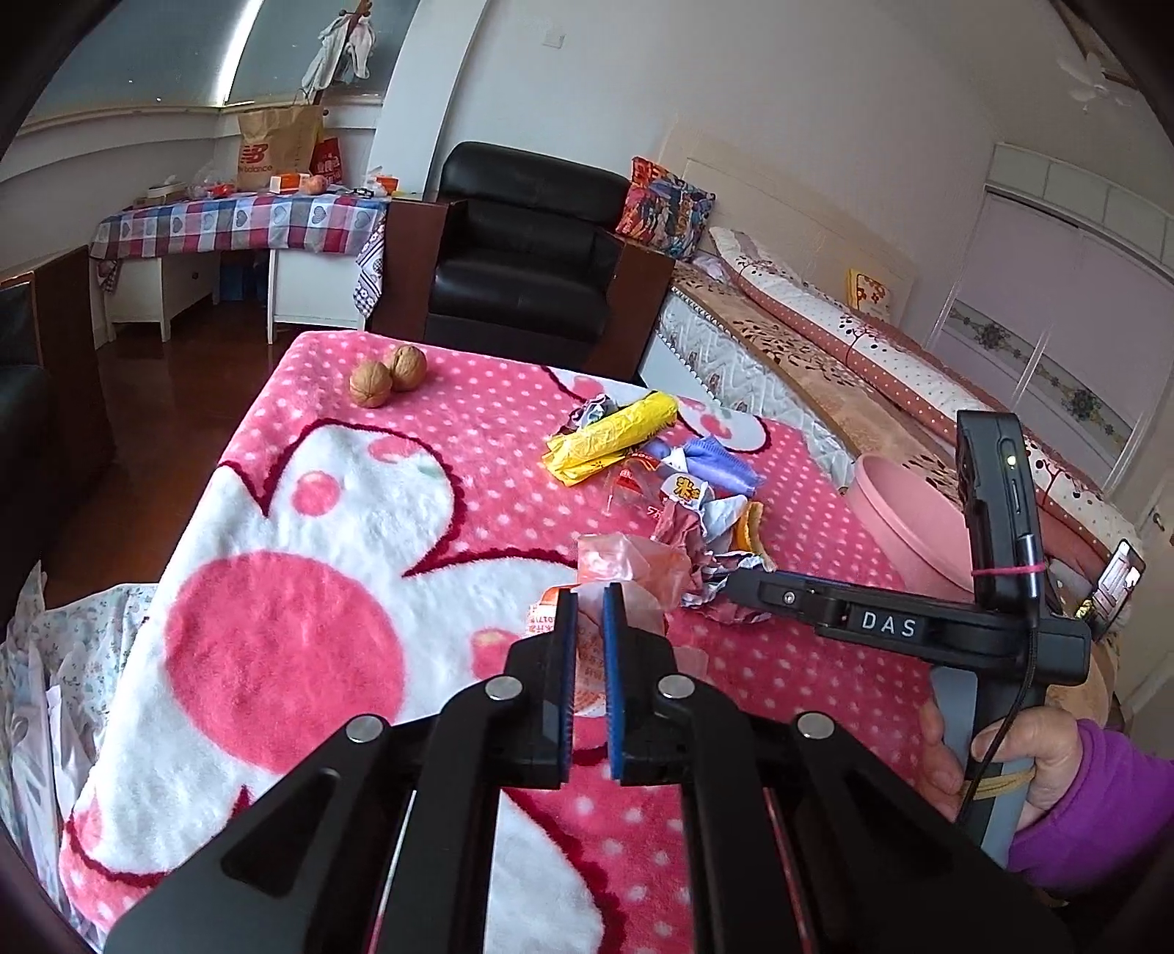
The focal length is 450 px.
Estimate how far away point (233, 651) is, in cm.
13.0
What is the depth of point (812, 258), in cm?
191.9
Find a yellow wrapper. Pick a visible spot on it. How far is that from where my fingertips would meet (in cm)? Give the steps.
Where the fingertips would meet: at (588, 600), depth ~ 13.1 cm
Yellow wrapper: at (593, 448), depth ~ 28.6 cm
Ahead = object depth - fingertip depth = 28.6 - 13.1 = 15.5 cm
Right of the fingertips ~ 0.3 cm
Down from the fingertips ~ -5.6 cm
Distance = sqrt(ahead**2 + right**2 + down**2) = sqrt(15.5**2 + 0.3**2 + (-5.6)**2) = 16.5 cm
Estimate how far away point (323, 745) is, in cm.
5.7
